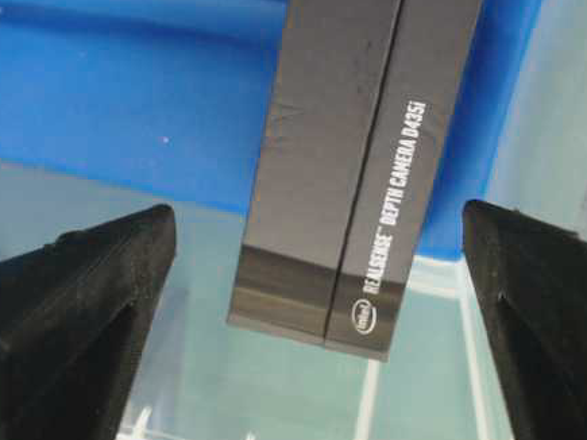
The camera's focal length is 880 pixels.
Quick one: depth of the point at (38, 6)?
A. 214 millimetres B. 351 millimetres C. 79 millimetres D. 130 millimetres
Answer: B
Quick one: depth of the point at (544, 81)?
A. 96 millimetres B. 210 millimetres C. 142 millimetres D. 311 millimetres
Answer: D
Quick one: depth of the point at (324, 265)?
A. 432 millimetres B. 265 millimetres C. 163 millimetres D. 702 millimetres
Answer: B
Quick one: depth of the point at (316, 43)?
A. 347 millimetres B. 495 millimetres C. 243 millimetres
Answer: C
